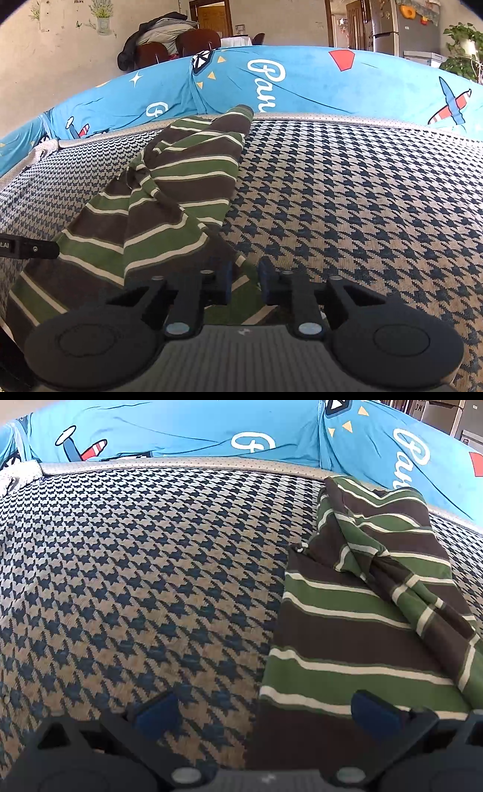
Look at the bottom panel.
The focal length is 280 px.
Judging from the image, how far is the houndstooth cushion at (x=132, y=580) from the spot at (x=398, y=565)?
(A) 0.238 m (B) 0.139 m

A

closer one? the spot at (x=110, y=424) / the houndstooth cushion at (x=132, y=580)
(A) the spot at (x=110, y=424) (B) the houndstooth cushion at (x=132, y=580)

B

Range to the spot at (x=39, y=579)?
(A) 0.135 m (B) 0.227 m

B

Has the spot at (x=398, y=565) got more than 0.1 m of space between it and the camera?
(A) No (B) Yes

B

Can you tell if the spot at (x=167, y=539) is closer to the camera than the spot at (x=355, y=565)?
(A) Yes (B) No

B

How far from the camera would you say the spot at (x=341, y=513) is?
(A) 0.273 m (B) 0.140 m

A

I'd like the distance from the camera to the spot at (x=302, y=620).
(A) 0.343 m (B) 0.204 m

B

